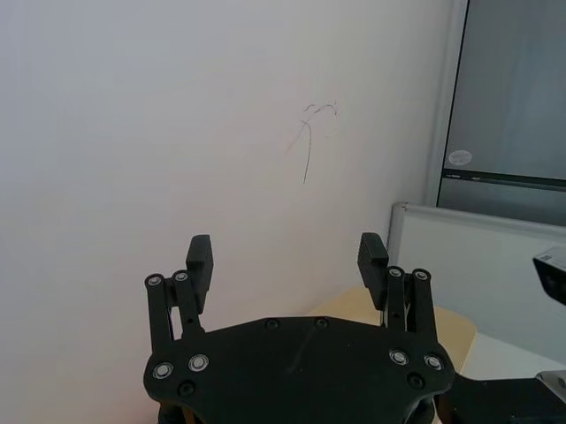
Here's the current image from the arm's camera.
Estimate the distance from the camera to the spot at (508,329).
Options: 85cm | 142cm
85cm
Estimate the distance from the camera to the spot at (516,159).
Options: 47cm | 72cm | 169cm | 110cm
110cm
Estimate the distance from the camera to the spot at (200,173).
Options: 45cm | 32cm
45cm
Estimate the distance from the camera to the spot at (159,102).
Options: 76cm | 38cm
38cm
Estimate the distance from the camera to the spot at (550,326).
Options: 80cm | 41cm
80cm
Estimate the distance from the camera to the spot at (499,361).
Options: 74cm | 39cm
74cm
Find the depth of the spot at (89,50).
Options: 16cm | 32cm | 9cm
32cm
